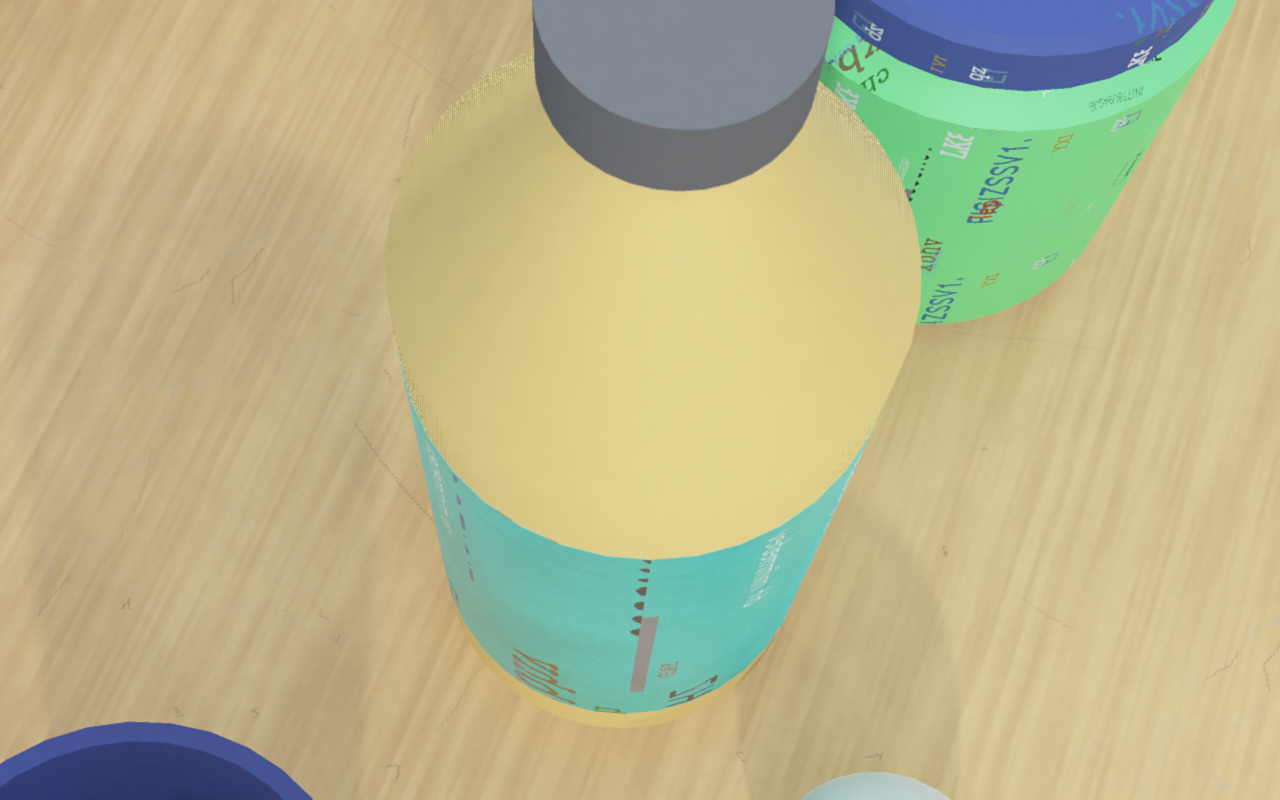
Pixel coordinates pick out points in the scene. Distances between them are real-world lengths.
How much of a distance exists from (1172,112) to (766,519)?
0.21 metres

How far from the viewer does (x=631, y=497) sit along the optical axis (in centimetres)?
22.8

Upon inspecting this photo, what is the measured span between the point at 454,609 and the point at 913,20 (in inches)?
5.85

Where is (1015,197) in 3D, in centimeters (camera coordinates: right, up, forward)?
(6.7, 3.6, 33.5)

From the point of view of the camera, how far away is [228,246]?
395 millimetres

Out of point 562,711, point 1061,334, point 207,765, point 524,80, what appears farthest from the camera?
point 1061,334

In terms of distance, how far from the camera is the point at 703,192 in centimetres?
19.7

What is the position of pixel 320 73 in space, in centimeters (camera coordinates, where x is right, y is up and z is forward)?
(-7.0, 7.2, 41.0)

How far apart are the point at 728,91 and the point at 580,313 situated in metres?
0.04

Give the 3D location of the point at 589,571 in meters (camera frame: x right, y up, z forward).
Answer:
(-0.007, -0.024, 0.258)

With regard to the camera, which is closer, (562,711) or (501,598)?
(501,598)

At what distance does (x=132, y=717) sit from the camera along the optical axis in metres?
0.36

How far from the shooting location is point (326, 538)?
1.225 feet

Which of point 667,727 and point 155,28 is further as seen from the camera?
point 155,28

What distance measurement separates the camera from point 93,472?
0.38m

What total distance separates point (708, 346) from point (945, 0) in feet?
0.35

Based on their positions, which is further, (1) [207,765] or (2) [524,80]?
(1) [207,765]

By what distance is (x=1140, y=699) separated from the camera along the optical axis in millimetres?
369

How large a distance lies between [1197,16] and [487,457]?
0.495ft

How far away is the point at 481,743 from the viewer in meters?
0.36

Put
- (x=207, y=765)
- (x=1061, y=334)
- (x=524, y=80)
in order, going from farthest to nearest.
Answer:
1. (x=1061, y=334)
2. (x=207, y=765)
3. (x=524, y=80)

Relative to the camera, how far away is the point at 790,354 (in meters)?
0.22

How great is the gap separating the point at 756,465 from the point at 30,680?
0.633 ft
